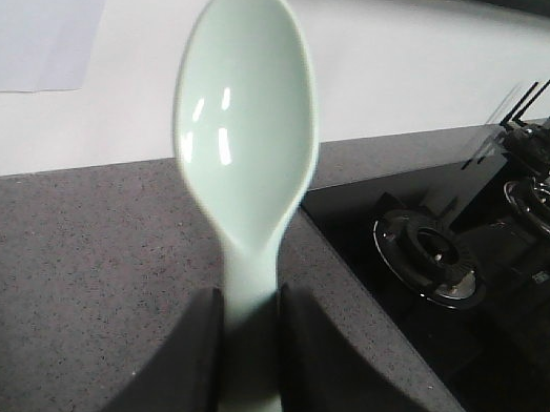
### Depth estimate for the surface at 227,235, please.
122 mm

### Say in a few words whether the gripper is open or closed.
Closed around an object

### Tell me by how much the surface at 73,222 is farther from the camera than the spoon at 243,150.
408 mm

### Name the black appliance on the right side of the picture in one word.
Stove

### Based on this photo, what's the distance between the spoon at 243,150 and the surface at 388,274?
599 mm

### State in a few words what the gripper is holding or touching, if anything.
A pale green spoon

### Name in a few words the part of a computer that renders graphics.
The graphics card (GPU)

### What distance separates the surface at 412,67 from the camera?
905 mm

